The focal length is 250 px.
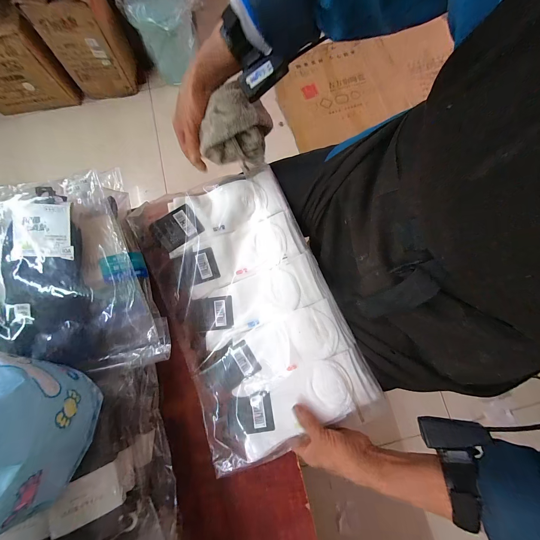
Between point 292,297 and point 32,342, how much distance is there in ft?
1.183

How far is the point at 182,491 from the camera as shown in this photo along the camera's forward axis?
0.362m

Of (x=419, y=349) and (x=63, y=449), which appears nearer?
(x=63, y=449)

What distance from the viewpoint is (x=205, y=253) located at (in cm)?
42.9

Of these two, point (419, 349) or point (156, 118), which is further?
point (156, 118)

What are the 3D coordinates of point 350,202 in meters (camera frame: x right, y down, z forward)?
(0.122, -0.103, 0.380)

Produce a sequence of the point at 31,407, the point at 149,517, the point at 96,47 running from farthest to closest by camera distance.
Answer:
the point at 96,47 → the point at 149,517 → the point at 31,407

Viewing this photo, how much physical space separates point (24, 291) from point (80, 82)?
1247 millimetres

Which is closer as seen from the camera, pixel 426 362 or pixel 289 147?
pixel 426 362

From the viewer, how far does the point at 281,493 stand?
0.386 meters

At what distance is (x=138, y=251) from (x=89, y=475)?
0.944 feet

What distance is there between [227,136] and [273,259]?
0.201 metres

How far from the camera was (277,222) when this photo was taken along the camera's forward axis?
0.433m

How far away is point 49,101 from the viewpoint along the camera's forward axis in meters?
1.132

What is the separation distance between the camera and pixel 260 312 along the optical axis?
407 millimetres

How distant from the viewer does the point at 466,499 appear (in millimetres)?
254

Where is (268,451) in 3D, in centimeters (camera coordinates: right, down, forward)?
(-0.2, 26.2, 35.9)

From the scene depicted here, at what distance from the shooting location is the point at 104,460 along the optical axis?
0.301 meters

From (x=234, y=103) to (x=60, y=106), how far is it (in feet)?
4.397

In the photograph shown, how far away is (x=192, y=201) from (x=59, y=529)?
1.455 ft

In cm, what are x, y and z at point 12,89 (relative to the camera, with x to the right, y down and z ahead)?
(-109.8, -77.2, 106.1)

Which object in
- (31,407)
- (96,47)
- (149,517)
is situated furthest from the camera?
(96,47)

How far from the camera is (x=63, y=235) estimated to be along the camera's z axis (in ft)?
1.092
